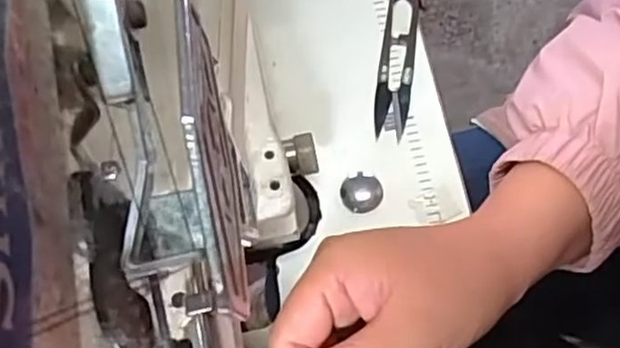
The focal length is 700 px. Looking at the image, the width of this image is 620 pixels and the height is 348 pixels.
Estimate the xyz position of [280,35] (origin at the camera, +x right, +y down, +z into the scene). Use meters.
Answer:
(-0.018, -0.087, 0.443)

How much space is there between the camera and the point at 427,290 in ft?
0.947

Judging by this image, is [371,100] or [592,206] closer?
[592,206]

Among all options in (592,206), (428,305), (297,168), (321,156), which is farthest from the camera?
(321,156)

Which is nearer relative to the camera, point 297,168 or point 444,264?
point 444,264

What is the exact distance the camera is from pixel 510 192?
33.2 cm

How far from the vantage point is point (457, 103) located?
4.283 ft

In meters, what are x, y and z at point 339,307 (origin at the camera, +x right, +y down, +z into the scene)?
(0.013, 0.055, 0.292)

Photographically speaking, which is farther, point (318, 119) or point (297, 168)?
point (318, 119)

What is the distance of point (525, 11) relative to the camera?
1.355 m

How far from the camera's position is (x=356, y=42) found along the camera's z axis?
433 millimetres

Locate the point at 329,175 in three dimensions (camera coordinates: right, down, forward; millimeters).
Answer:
(12, 1, 410)

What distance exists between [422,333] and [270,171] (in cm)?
10.2

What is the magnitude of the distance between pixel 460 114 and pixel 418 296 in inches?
41.61

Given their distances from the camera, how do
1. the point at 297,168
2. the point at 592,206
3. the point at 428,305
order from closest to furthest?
the point at 428,305, the point at 592,206, the point at 297,168

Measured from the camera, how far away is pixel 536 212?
0.312 meters

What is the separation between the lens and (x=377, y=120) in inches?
16.64

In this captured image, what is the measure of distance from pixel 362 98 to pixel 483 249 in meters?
0.154

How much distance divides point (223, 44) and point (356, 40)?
0.481 feet

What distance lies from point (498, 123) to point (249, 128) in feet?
0.963

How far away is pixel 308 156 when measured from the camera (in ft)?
1.222

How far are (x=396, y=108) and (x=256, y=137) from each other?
0.114 meters

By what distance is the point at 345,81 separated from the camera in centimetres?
42.9
